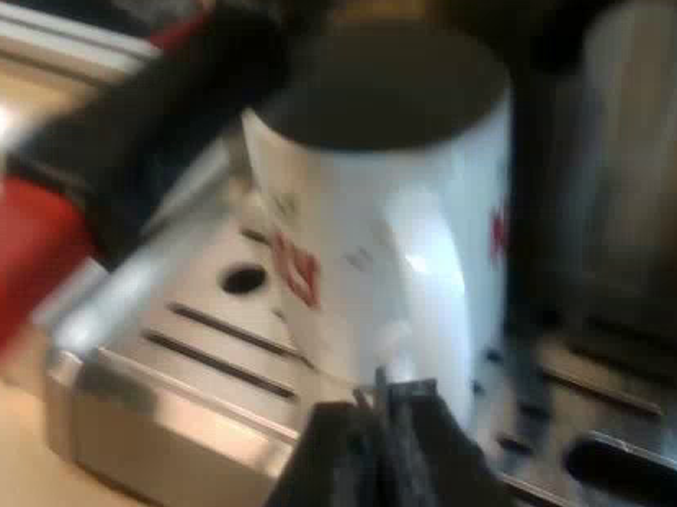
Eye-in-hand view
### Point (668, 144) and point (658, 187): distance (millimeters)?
roughly 17 mm

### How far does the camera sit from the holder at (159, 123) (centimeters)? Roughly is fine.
roughly 22 cm

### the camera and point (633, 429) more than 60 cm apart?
no

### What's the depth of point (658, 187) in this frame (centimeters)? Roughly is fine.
roughly 32 cm

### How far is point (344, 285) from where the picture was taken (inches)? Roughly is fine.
roughly 11 in

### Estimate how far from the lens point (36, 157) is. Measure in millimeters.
roughly 206 mm

